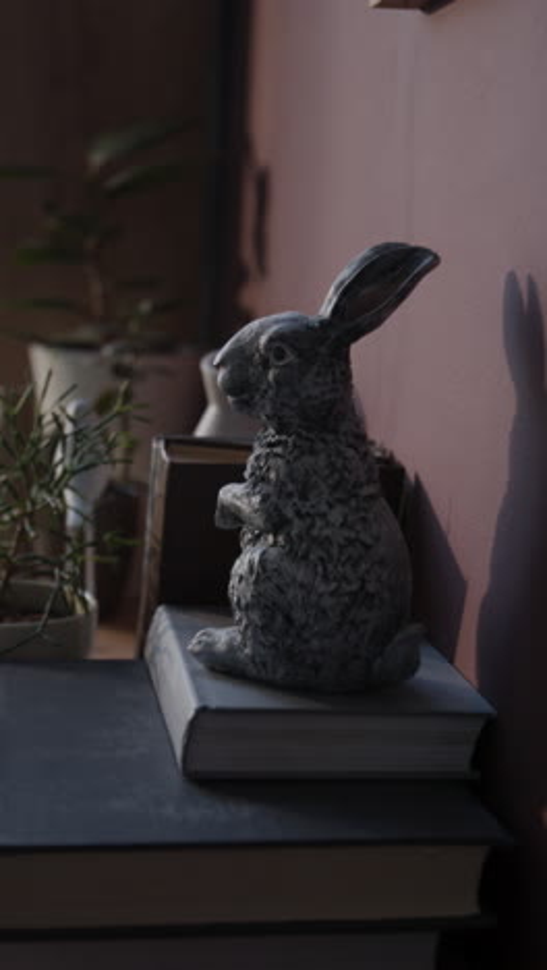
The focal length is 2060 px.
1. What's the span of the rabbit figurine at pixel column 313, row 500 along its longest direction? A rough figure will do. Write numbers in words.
twenty-one centimetres
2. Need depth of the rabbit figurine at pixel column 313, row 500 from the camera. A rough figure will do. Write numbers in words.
one hundred one centimetres
